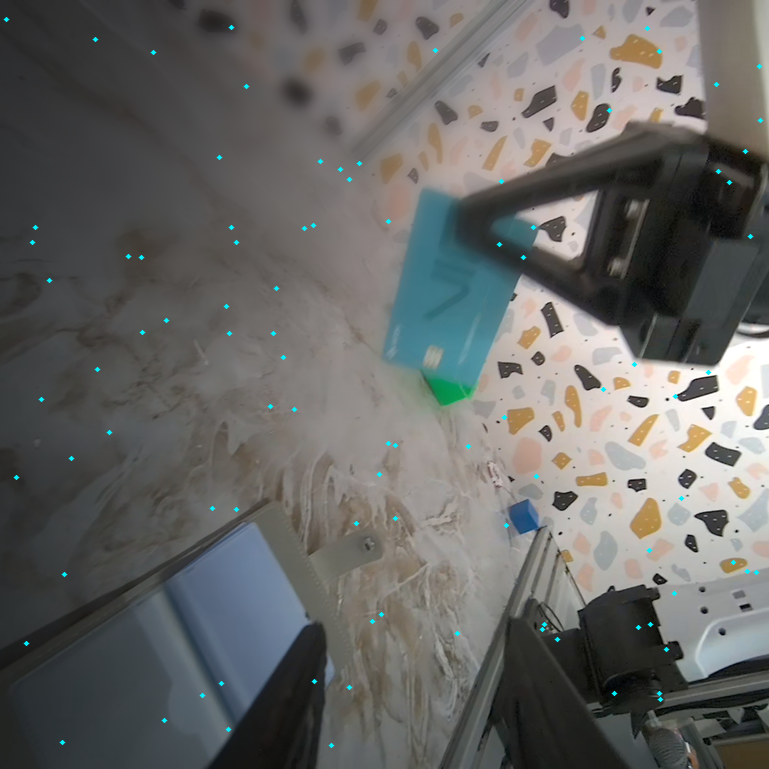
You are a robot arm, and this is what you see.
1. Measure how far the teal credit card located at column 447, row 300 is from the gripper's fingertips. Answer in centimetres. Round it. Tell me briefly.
15 cm away.
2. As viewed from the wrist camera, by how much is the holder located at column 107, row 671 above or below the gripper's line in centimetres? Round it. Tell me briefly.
Should be 7 cm down.
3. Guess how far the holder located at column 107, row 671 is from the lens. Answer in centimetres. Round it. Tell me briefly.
About 17 cm from the camera.
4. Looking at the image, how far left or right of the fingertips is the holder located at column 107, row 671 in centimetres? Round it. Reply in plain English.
Roughly 12 cm to the left for the holder located at column 107, row 671.
